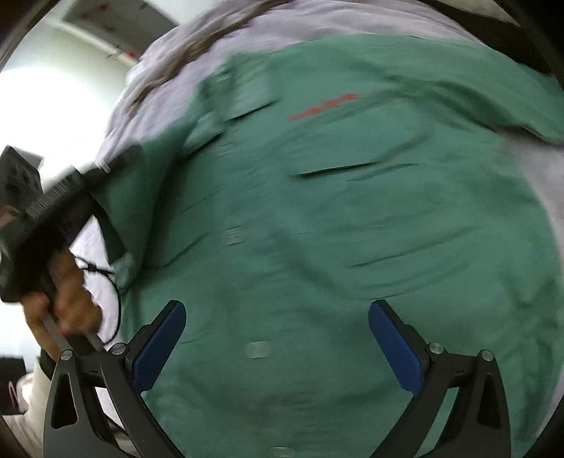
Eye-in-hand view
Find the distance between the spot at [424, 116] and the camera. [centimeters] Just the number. 13.3
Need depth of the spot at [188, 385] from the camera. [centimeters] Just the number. 18.0
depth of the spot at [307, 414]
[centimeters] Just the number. 12.0
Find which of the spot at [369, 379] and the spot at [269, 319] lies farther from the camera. spot at [269, 319]
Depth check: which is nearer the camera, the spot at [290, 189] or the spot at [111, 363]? spot at [111, 363]
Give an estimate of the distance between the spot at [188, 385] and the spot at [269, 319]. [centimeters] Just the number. 13.1
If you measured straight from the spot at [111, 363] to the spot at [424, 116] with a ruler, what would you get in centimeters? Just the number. 25.4
